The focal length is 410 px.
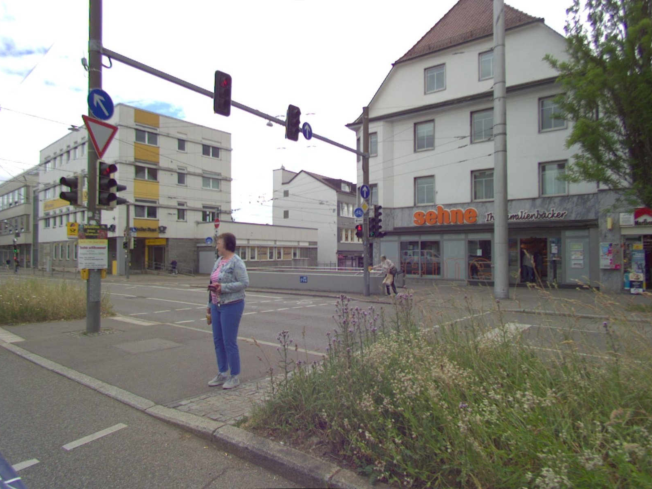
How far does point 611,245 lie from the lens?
54.9ft

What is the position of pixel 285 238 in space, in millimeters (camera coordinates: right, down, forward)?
(-4703, -717, 46688)

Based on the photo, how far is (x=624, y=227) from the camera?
55.0 ft

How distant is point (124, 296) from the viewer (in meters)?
15.9

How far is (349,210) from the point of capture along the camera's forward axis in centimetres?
5931

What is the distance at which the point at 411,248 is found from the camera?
32.0 metres

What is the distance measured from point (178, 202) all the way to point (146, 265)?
7783 mm

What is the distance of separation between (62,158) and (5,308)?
148 feet

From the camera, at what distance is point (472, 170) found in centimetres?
2106

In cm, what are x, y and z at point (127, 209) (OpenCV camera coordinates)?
(-1578, -271, 3145)

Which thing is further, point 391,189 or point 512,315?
point 391,189

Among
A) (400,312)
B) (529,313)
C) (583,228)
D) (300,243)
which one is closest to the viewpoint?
(400,312)

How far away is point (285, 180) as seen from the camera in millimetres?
62602

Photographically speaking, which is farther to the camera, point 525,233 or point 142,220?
point 142,220

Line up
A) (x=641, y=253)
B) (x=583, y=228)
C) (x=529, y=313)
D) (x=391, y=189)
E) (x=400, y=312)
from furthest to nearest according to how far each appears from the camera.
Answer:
(x=391, y=189)
(x=583, y=228)
(x=641, y=253)
(x=529, y=313)
(x=400, y=312)

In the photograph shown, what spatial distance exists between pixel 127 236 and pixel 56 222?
69.9 feet

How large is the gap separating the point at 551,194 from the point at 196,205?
3209 cm

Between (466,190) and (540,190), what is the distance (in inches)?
129

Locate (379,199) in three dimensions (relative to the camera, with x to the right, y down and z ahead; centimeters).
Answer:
(302, -249, 2349)

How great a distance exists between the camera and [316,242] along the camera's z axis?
170 ft

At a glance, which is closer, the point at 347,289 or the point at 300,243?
the point at 347,289

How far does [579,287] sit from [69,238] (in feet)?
142

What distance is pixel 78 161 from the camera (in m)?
41.6
